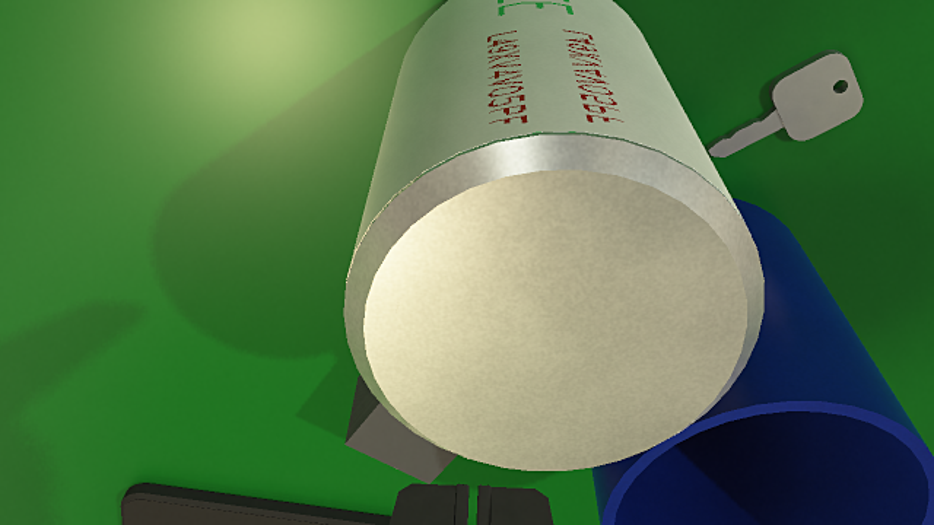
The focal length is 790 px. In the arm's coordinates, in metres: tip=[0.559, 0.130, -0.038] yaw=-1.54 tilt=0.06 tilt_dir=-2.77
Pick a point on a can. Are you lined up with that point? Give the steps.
Can: at (546, 244)
Where the gripper would land: (476, 290)
Offset right in the picture ≈ 0.011 m
Offset up in the picture ≈ 0.009 m
Picture right, in the arm's axes = (cos(yaw), sin(yaw)) = (cos(-1.54), sin(-1.54)) = (0.031, -1.000)
Picture up, in the arm's axes = (-sin(yaw), cos(yaw)) = (1.000, 0.031)
Move = offset right × picture right + offset up × picture up = 0.011 × (0.031, -1.000) + 0.009 × (1.000, 0.031) = (0.009, -0.011) m
Target = tip + move = (0.559, 0.130) + (0.009, -0.011) = (0.568, 0.119) m
Distance to move = √(0.009² + (-0.011)²) = 0.014 m
Lined up (within 0.02 m)? 0.014 < 0.02, so yes
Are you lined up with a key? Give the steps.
Key: at (801, 104)
Where the gripper would land: (476, 290)
Offset right in the picture ≈ 0.092 m
Offset up in the picture ≈ -0.008 m, ignoring height (the point only appears above the landing spot because of the viewpoint)
Picture right, in the arm's axes = (cos(yaw), sin(yaw)) = (cos(-1.54), sin(-1.54)) = (0.031, -1.000)
Picture up, in the arm's axes = (-sin(yaw), cos(yaw)) = (1.000, 0.031)
Move = offset right × picture right + offset up × picture up = 0.092 × (0.031, -1.000) + (-0.008) × (1.000, 0.031) = (-0.005, -0.092) m
Target = tip + move = (0.559, 0.130) + (-0.005, -0.092) = (0.554, 0.038) m
Distance to move = √((-0.005)² + (-0.092)²) = 0.092 m
Lined up (within 0.02 m)? 0.092 ≥ 0.02, so no
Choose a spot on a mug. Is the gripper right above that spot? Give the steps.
Mug: at (784, 446)
Where the gripper would land: (476, 290)
Offset right in the picture ≈ 0.098 m
Offset up in the picture ≈ -0.105 m
Picture right, in the arm's axes = (cos(yaw), sin(yaw)) = (cos(-1.54), sin(-1.54)) = (0.031, -1.000)
Picture up, in the arm's axes = (-sin(yaw), cos(yaw)) = (1.000, 0.031)
Move = offset right × picture right + offset up × picture up = 0.098 × (0.031, -1.000) + (-0.105) × (1.000, 0.031) = (-0.102, -0.101) m
Target = tip + move = (0.559, 0.130) + (-0.102, -0.101) = (0.457, 0.029) m
Distance to move = √((-0.102)² + (-0.101)²) = 0.144 m
Lined up (within 0.02 m)? 0.144 ≥ 0.02, so no
